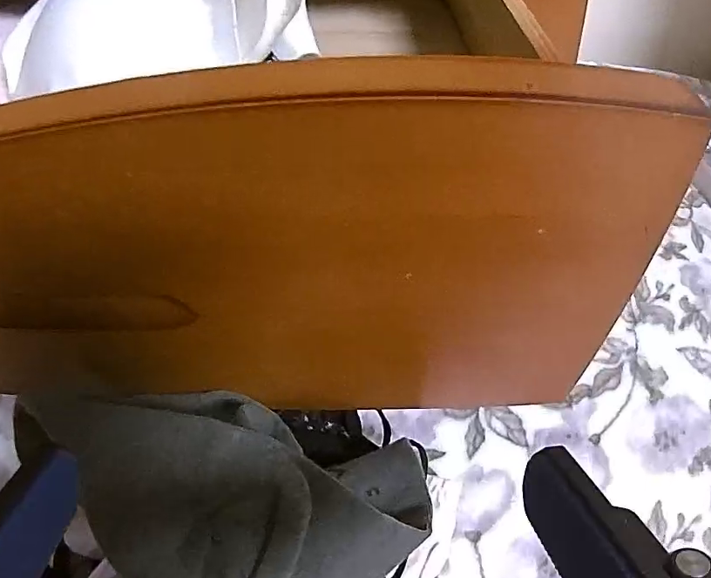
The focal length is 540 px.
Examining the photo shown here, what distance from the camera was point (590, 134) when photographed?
0.365ft

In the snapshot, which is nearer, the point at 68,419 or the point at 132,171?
the point at 132,171

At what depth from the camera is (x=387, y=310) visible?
16.4 centimetres

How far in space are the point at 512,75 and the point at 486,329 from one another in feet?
0.29

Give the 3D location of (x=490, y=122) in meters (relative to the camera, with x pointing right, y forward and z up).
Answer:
(0.030, 0.110, 0.036)

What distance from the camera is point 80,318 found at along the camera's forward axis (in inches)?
6.54

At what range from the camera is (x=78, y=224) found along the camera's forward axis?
0.434ft

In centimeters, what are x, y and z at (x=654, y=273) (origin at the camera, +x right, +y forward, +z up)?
(26.0, 41.2, 1.3)

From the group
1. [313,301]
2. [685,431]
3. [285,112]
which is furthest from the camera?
[685,431]

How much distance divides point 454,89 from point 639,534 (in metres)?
0.09

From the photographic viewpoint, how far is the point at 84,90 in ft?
0.37

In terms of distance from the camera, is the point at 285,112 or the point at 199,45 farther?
the point at 199,45

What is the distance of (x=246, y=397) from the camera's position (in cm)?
21.0

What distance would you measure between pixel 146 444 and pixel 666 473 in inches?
12.99

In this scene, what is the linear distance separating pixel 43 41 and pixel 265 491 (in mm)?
264

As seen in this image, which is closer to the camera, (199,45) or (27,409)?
(27,409)

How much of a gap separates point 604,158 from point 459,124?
38 millimetres

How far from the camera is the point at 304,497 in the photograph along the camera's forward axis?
170mm

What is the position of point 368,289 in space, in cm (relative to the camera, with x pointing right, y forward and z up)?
(0.4, 15.6, 0.0)

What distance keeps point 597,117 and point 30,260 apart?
0.16m

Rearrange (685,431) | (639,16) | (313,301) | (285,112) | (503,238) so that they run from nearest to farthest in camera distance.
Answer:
1. (285,112)
2. (503,238)
3. (313,301)
4. (685,431)
5. (639,16)

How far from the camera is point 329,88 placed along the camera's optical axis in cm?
10.6

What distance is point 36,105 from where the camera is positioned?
110 millimetres
